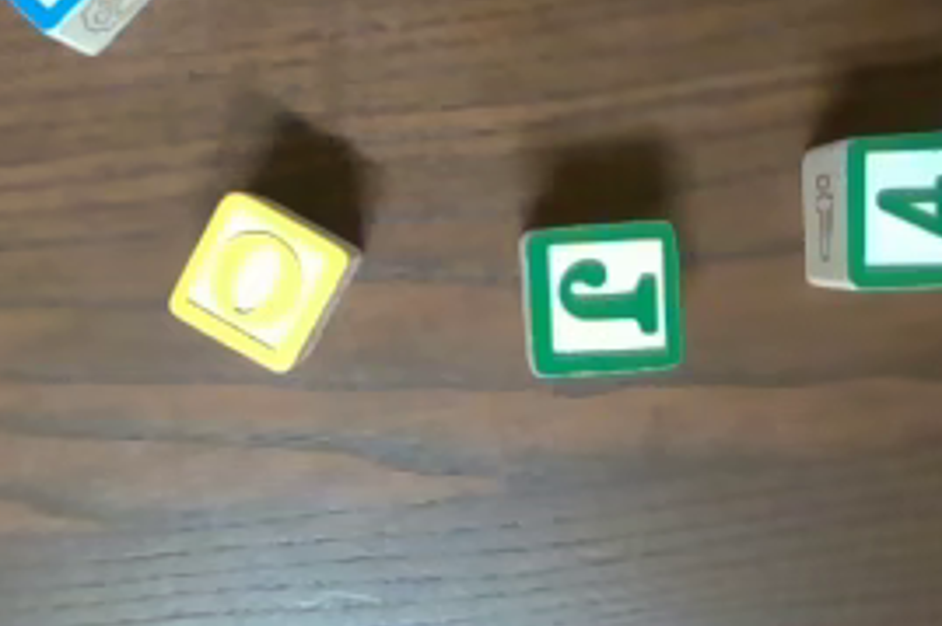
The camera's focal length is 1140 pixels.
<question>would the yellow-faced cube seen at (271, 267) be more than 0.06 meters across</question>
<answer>No.</answer>
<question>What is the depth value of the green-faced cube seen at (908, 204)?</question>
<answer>22.1 centimeters.</answer>
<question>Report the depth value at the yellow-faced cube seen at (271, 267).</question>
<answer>23.9 centimeters.</answer>
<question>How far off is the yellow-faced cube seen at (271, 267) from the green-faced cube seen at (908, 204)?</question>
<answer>12.7 centimeters.</answer>
